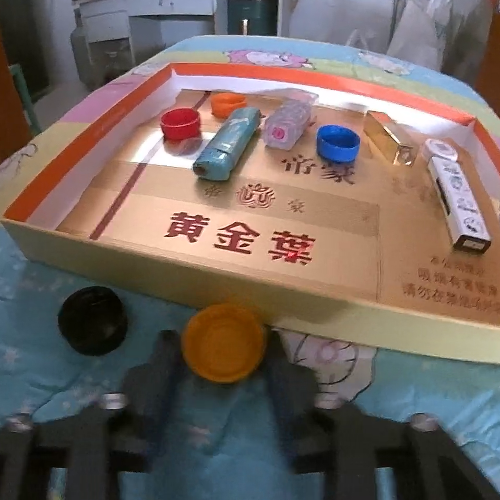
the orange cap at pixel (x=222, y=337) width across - 0.031 m
